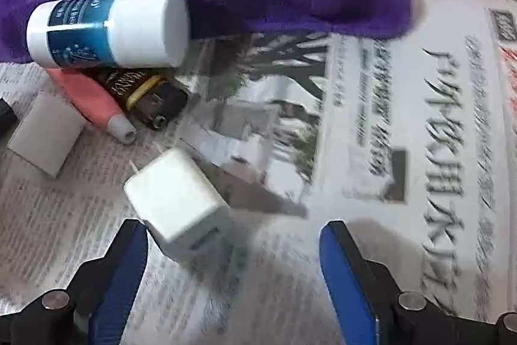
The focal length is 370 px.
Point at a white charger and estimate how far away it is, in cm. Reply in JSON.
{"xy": [178, 206], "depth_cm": 11.7}
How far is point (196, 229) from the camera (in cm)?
11.6
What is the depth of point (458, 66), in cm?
13.9
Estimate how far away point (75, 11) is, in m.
0.15
